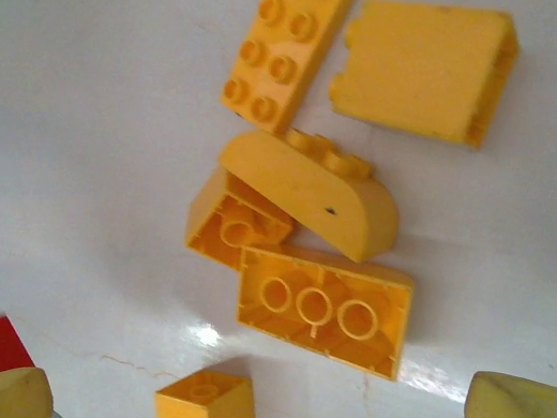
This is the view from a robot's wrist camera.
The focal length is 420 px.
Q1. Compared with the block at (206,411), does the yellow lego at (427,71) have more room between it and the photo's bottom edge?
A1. Yes

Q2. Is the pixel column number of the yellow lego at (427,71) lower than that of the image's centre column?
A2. No

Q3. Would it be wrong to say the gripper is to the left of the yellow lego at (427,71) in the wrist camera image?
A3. No

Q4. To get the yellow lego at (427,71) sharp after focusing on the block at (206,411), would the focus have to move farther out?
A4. No

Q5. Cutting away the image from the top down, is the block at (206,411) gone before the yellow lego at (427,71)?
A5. No

